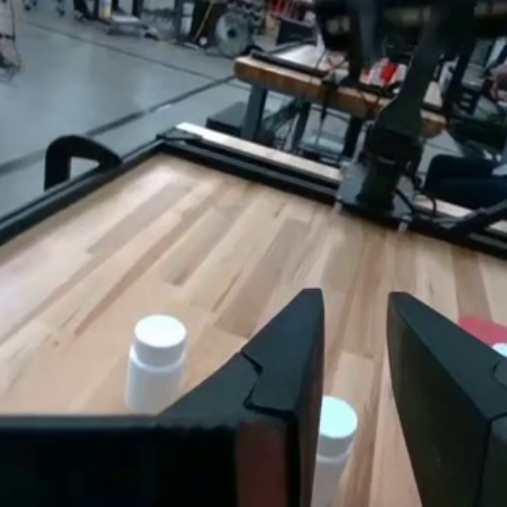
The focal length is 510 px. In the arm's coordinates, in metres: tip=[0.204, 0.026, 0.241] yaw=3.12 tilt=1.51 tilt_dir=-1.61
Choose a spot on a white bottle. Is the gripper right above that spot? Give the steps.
White bottle: pixel (150, 384)
Spot straight below the gripper: below the image
Offset right in the image: about -0.080 m
Offset up in the image: about 0.193 m
Image right, in the arm's axes = (cos(yaw), sin(yaw)) = (cos(3.12), sin(3.12)) = (-1.000, 0.022)
Image up, in the arm's axes = (-sin(yaw), cos(yaw)) = (-0.022, -1.000)
Move = offset right * image right + offset up * image up = -0.080 * (-1.000, 0.022) + 0.193 * (-0.022, -1.000) = (0.076, -0.195) m
New position = tip + move = (0.204, 0.026) + (0.076, -0.195) = (0.280, -0.169) m
Length of the move = sqrt(0.076^2 + (-0.195)^2) = 0.209 m
Lined up (within 0.02 m)? 0.209 >= 0.02, so no
